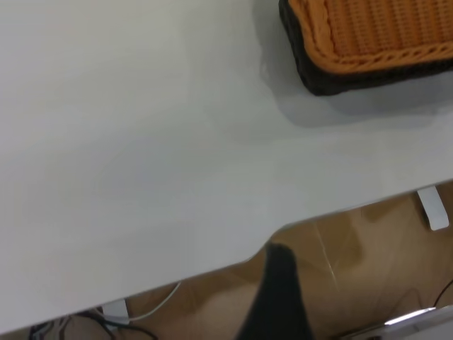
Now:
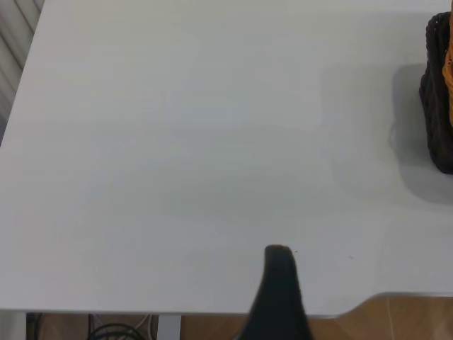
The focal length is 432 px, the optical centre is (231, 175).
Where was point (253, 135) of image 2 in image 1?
[120, 98]
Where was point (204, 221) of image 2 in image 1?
[88, 206]
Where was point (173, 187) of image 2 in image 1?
[42, 177]
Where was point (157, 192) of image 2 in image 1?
[26, 187]
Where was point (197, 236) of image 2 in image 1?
[83, 224]
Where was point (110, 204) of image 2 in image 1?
out of view
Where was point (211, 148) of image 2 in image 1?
[77, 123]
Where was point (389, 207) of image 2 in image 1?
[272, 144]
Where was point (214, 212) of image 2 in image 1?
[96, 193]
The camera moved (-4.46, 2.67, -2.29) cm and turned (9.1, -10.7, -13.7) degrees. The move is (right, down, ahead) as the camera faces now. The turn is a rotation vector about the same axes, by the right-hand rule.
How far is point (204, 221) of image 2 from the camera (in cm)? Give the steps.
Match in image 1: (88, 206)
Lens distortion: small
Without the rotation = (88, 206) rotated by (-9.1, 10.7, 13.7) degrees = (160, 248)
Disparity in x = 160 - 204 = -44 px
Pixels from centre = 160 - 231 = -71 px
Depth = (focal length * move right - pixels from centre * move ahead) / disparity = (432 * (-4.46) - (-71) * (-2.29)) / (-44) = (-1926.72 - 162.59) / (-44) = -2089.31 / (-44) = 47.5 cm
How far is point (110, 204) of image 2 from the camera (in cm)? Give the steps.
Match in image 1: out of view, so can't triangulate
Depth by eye ~ 48.9 cm
